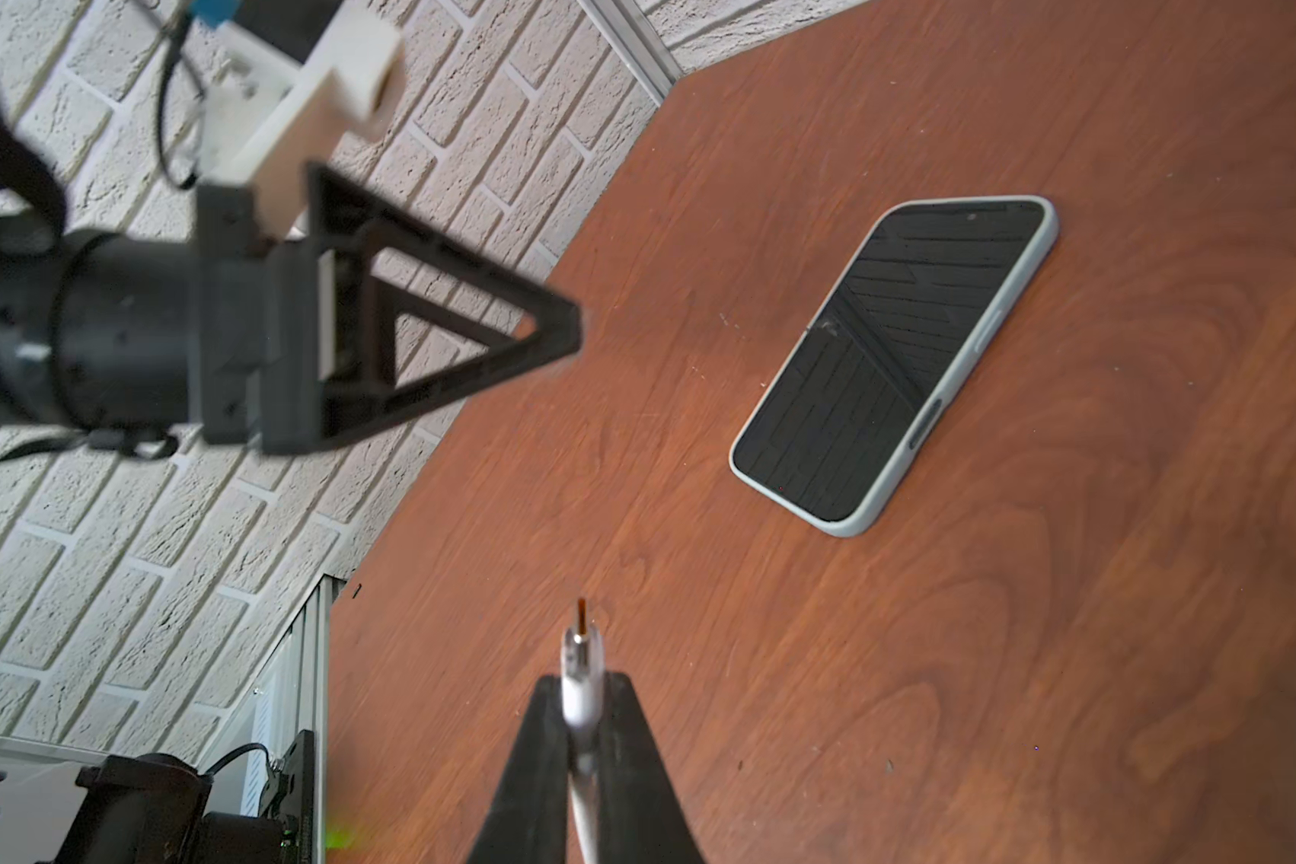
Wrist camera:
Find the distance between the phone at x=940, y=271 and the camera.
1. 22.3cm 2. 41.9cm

1

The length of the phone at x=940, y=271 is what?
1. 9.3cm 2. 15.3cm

2

